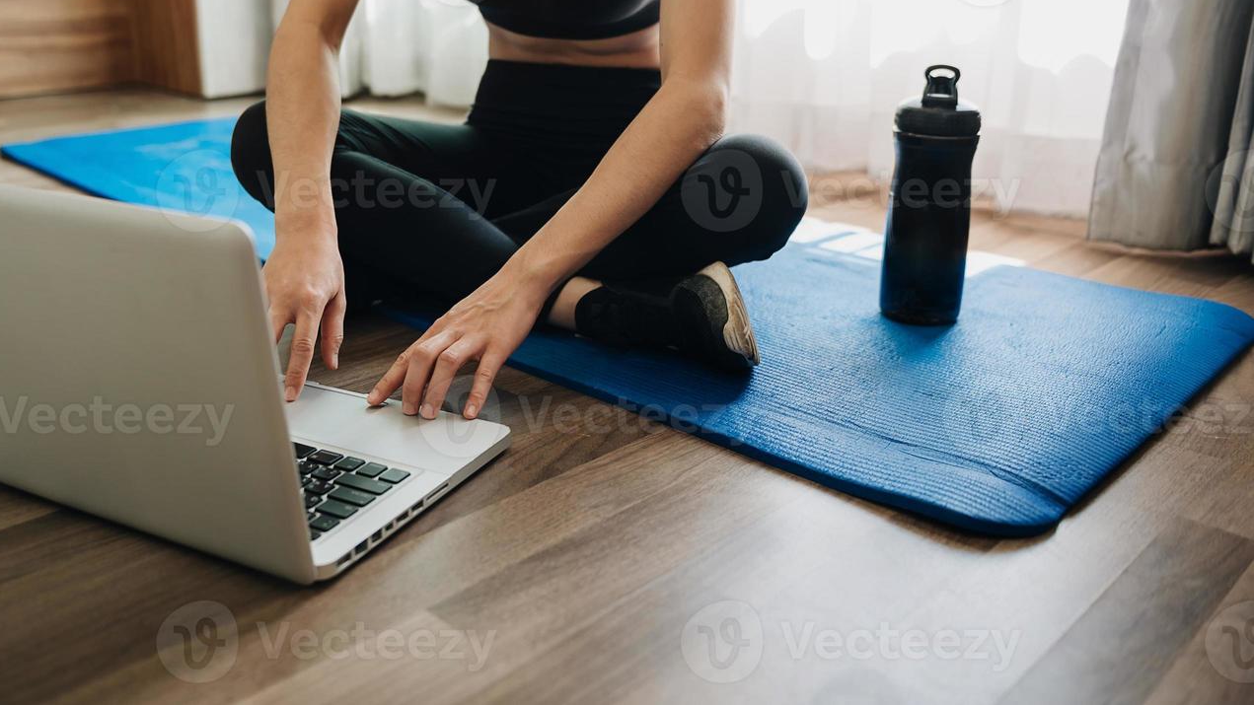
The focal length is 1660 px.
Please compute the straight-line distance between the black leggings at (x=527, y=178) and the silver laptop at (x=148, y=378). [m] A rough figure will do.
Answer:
0.7 metres
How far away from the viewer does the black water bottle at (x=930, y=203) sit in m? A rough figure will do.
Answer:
1.6 metres
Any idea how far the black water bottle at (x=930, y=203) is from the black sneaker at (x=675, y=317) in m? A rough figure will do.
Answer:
0.3 metres
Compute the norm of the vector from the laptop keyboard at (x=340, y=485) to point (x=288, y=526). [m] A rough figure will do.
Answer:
0.1 metres
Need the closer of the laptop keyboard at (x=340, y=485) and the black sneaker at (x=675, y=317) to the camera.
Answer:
the laptop keyboard
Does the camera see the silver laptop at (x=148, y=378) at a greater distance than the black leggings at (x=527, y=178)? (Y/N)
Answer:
N
